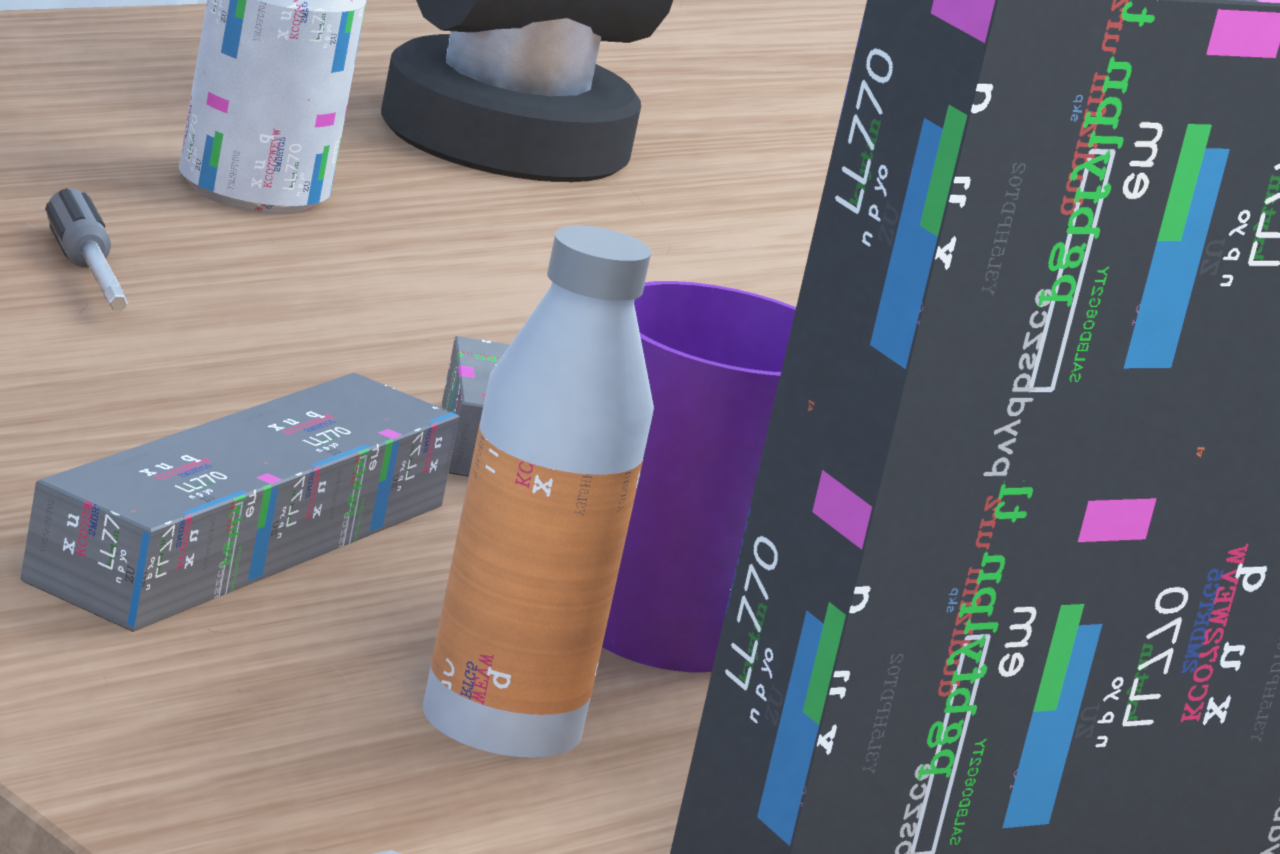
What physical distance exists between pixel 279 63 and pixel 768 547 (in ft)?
1.969

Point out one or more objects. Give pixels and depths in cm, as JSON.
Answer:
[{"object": "bottle", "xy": [547, 508], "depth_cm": 117.4}]

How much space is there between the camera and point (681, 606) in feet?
4.197

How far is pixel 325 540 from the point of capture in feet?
4.326

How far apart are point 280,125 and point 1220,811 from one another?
62.3 centimetres

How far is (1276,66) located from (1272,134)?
0.067 feet

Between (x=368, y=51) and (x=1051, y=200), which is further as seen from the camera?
(x=368, y=51)

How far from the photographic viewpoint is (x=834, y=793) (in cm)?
108.5

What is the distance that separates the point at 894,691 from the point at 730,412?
0.620 feet

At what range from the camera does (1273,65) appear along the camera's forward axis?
1.059 meters

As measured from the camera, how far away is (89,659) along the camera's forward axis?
3.957 feet

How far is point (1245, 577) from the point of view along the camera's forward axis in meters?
1.136

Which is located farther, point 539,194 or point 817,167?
point 817,167

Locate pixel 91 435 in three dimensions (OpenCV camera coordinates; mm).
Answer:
(-197, 3, 1381)

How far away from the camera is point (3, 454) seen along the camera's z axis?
1.347 m

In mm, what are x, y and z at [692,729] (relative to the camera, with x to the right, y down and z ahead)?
(17, 98, 1250)

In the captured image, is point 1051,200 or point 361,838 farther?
point 361,838

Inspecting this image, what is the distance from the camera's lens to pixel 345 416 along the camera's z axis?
134.7cm
